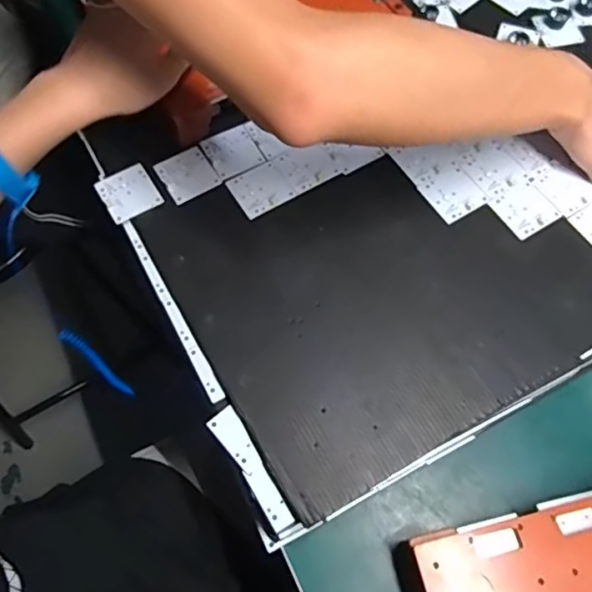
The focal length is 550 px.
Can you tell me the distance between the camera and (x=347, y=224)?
46.3cm

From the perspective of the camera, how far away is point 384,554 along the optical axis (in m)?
0.401

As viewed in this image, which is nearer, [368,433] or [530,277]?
[368,433]

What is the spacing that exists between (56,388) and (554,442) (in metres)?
0.935

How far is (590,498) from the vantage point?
0.385 meters

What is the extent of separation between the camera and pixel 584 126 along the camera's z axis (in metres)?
0.434

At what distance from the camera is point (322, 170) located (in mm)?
484

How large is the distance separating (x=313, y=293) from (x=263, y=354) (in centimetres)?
6.4

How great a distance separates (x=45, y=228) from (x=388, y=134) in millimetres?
528

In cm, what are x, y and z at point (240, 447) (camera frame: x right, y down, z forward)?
(-3.9, 10.7, 38.9)

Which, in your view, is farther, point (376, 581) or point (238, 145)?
point (238, 145)

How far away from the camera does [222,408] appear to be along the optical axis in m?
0.402

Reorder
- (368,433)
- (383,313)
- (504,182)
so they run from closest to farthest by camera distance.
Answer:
(368,433) < (383,313) < (504,182)

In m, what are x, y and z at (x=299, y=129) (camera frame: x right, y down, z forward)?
(0.002, -0.096, 0.315)

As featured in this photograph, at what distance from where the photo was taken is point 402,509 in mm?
413

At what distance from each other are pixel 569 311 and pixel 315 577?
277 millimetres

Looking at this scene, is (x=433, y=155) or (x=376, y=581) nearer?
(x=376, y=581)

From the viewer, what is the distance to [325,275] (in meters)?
0.445

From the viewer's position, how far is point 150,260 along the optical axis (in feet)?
1.494

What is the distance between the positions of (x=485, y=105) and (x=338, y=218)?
0.494ft

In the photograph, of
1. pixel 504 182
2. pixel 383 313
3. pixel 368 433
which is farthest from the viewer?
pixel 504 182

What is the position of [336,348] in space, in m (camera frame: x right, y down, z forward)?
(0.031, 0.041, 0.420)

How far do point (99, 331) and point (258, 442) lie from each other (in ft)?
2.752
